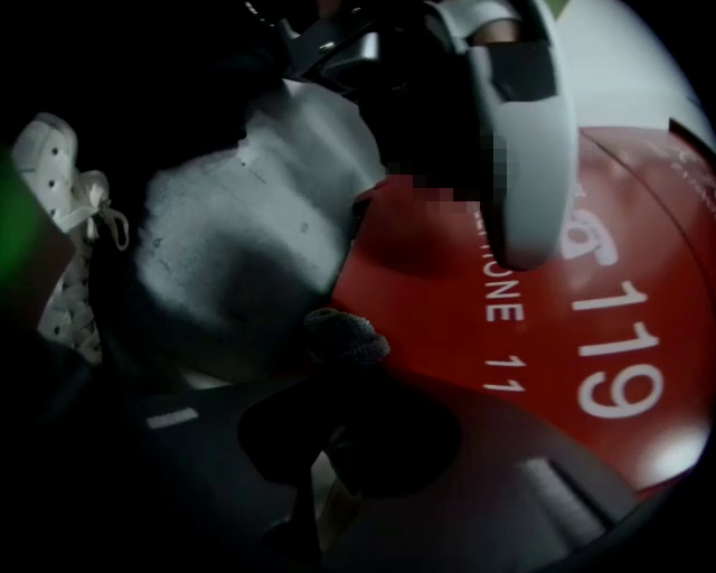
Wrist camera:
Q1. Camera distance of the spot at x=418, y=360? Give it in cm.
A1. The depth is 9.0 centimetres.

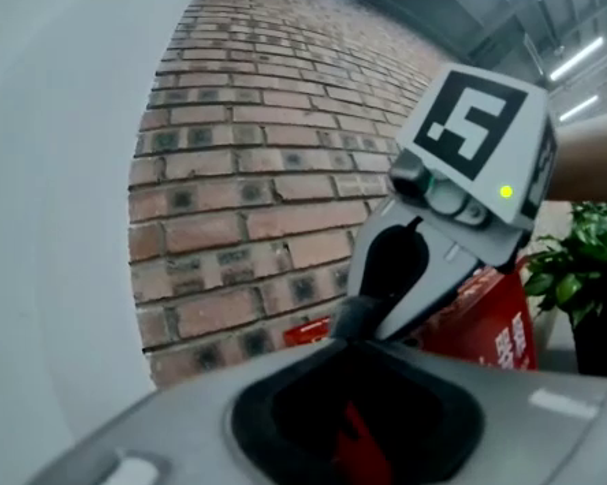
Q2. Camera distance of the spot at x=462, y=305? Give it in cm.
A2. The depth is 16.2 centimetres.

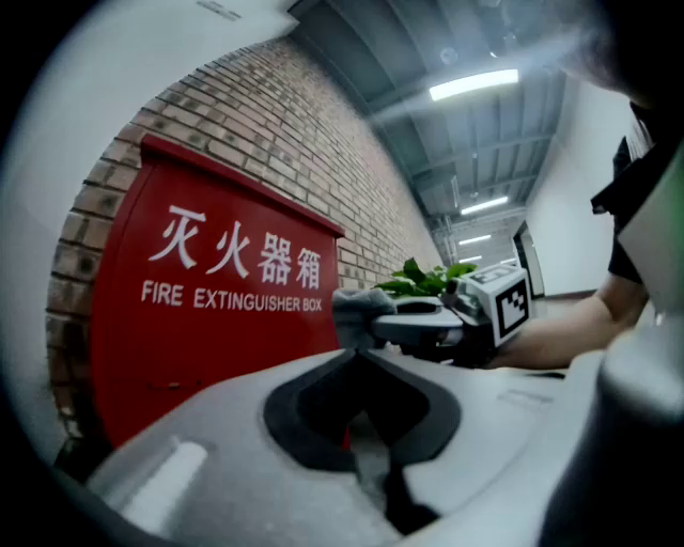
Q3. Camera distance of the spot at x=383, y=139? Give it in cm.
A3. The depth is 198.5 centimetres.

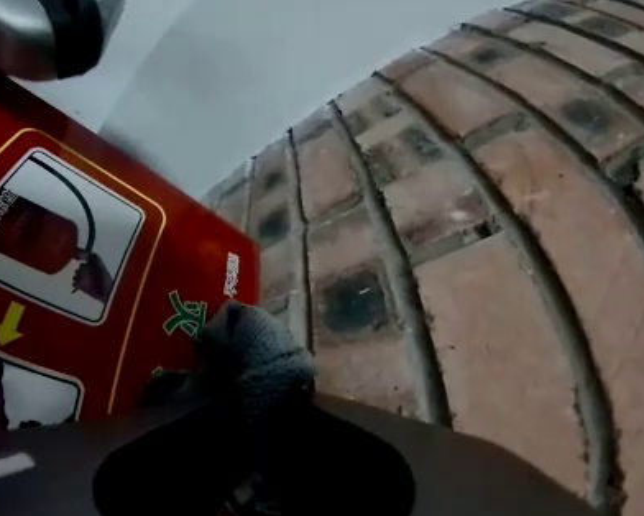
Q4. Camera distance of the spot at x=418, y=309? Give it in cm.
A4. The depth is 11.5 centimetres.

